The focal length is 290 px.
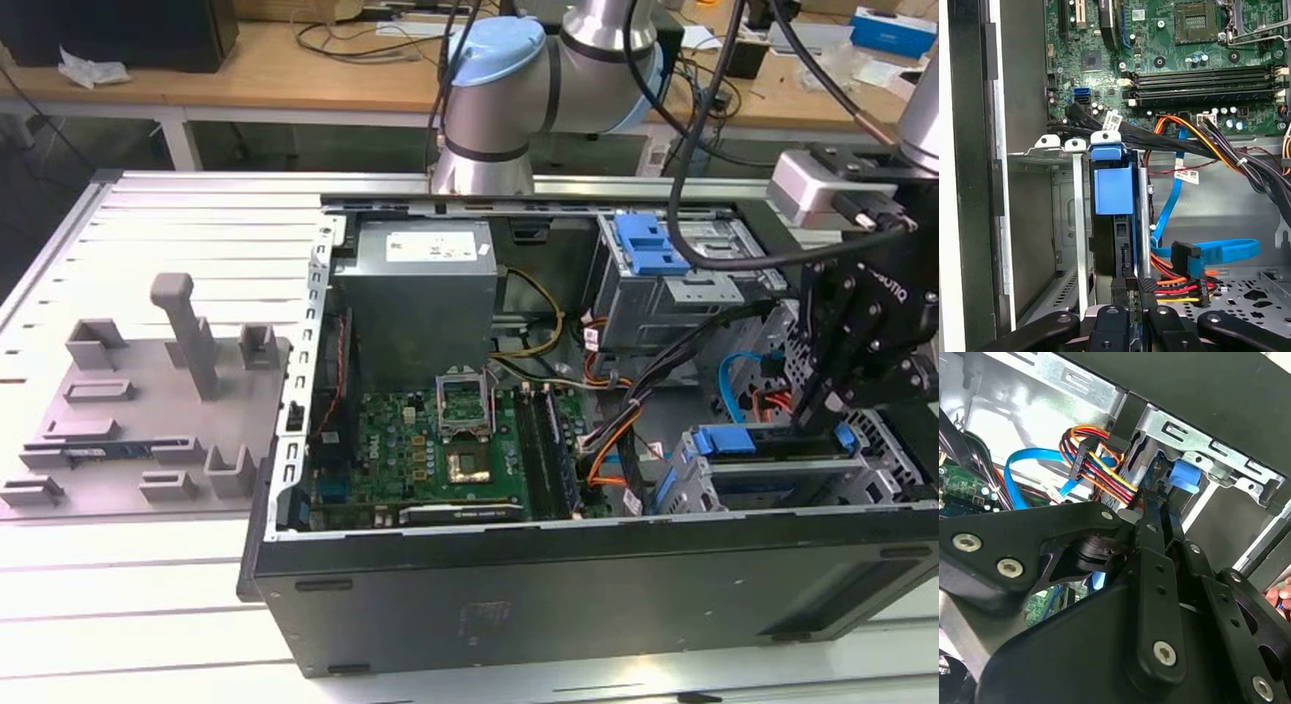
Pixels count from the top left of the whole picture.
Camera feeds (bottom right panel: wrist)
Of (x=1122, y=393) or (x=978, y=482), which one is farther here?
(x=978, y=482)

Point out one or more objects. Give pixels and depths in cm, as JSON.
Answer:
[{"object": "disk", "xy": [1185, 476], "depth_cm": 15.3}]

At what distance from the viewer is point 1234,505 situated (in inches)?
9.12

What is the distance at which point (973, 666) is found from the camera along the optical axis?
6.6 centimetres

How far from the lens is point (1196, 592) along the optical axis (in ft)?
0.331

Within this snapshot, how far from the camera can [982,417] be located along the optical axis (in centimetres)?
28.5

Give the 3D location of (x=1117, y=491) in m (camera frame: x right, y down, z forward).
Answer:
(0.002, -0.020, 0.155)

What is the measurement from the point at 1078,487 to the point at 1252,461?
21.2 cm

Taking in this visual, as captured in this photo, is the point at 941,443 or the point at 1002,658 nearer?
the point at 1002,658

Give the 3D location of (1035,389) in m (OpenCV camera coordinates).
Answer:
(-0.073, -0.128, 0.273)

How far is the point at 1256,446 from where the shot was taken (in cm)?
12.9

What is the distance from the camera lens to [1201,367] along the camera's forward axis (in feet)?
0.367

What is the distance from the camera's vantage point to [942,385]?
21.5 centimetres

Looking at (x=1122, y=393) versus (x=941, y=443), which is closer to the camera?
(x=1122, y=393)

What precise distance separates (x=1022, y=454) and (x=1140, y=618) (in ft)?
0.446

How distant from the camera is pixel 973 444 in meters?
0.224

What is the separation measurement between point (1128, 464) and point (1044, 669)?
16.2cm
